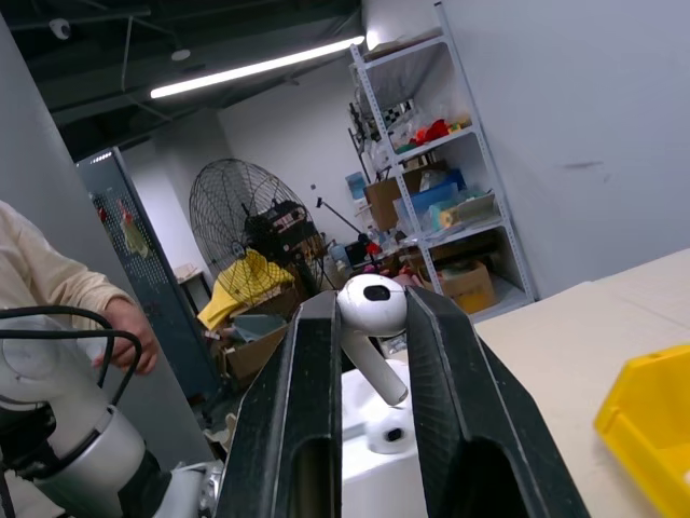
the single earbud at [371, 314] depth value	9 cm.
camera-to-pixel [102, 290] distance	83 cm.
range to pixel [133, 432]	32 cm.
pixel [376, 317] depth	10 cm.
